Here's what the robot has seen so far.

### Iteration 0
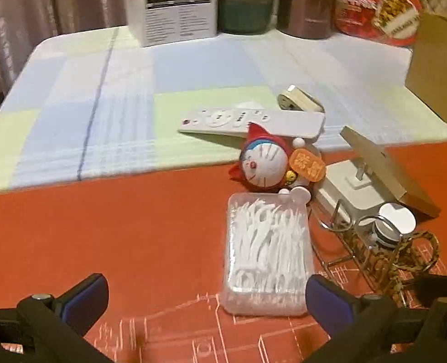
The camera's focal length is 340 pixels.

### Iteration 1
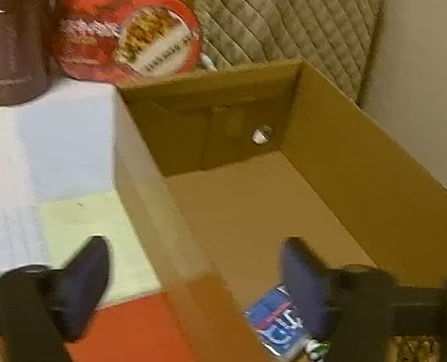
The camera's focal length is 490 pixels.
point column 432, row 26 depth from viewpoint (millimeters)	877
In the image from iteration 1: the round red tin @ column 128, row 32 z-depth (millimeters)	625

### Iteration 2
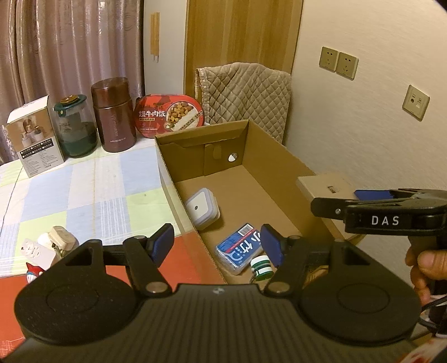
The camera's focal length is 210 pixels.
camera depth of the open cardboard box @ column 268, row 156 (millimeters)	425
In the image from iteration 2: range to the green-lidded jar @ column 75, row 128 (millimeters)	456
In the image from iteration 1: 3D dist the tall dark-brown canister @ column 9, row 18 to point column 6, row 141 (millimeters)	146
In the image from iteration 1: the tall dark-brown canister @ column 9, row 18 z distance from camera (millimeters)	521
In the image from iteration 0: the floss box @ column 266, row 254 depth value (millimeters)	214
